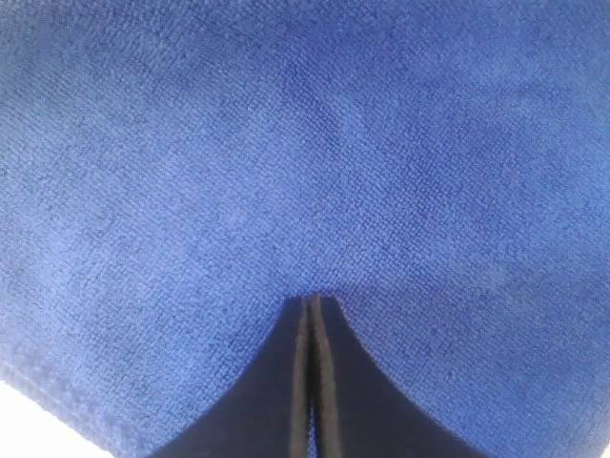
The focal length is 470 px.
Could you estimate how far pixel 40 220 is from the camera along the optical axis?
11.1 centimetres

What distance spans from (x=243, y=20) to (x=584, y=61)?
8.6 centimetres

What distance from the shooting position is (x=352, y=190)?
4.60 inches

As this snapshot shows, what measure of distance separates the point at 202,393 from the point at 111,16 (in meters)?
0.093

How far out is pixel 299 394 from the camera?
0.250 ft

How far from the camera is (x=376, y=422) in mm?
67

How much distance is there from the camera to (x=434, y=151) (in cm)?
11.8

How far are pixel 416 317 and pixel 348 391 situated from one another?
0.047m

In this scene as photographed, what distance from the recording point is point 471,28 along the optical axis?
0.390 feet

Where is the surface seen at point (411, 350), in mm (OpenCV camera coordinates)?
(27, 36, 118)

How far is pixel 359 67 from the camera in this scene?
0.117 m

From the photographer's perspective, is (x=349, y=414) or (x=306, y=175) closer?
(x=349, y=414)

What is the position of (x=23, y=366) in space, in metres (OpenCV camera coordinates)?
(-0.065, 0.037, 0.111)

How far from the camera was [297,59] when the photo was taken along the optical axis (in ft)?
0.382

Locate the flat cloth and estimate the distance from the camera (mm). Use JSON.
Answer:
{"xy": [305, 143], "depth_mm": 116}

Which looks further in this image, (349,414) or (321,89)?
(321,89)

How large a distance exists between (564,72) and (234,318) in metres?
0.103
